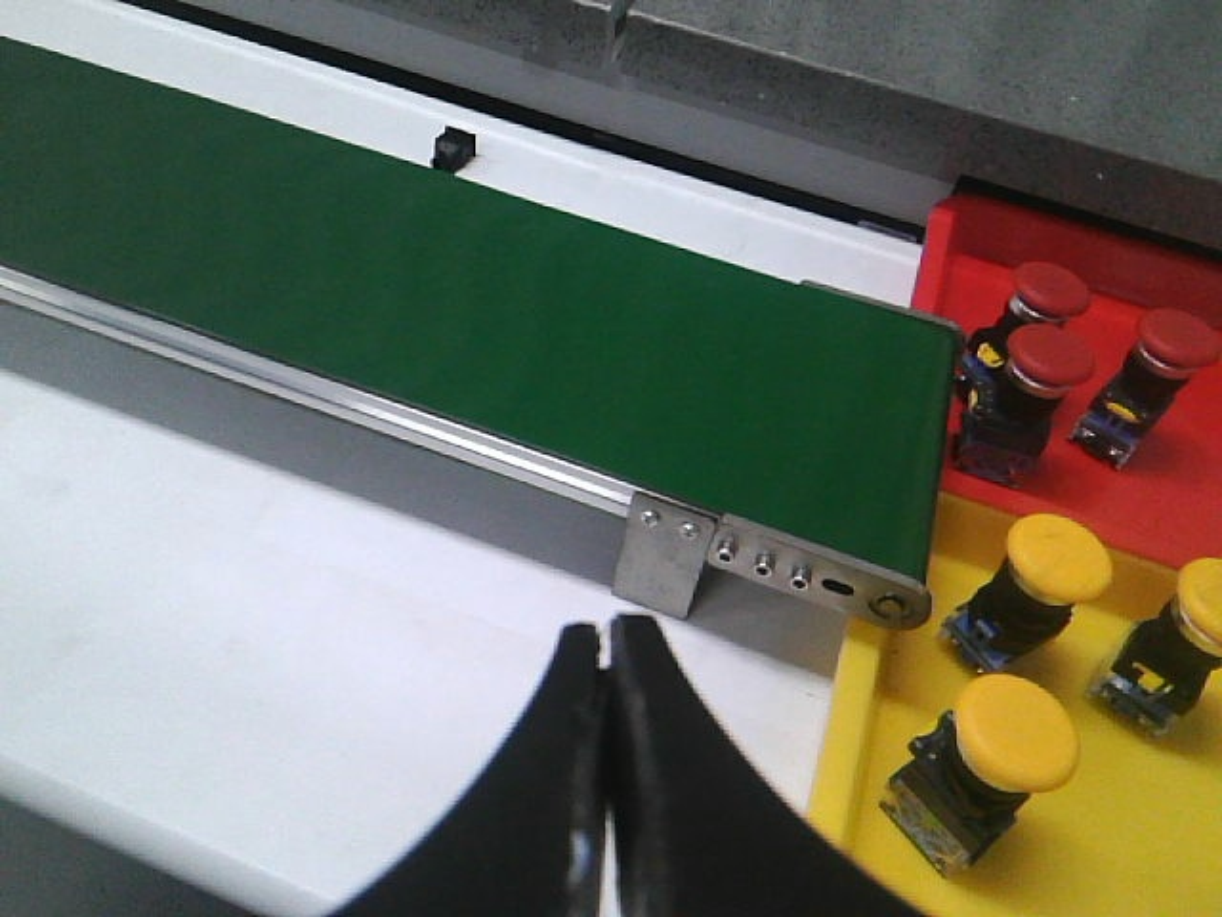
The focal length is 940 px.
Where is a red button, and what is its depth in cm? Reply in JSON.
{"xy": [1051, 287], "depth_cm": 44.9}
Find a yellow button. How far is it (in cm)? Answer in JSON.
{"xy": [1016, 734], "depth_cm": 29.0}
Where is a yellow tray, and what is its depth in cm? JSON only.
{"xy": [1127, 841], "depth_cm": 34.8}
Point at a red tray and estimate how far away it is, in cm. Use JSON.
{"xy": [1156, 511], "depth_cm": 46.2}
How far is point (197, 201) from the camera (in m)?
0.44
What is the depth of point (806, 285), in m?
0.44
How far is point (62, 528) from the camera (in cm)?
39.5
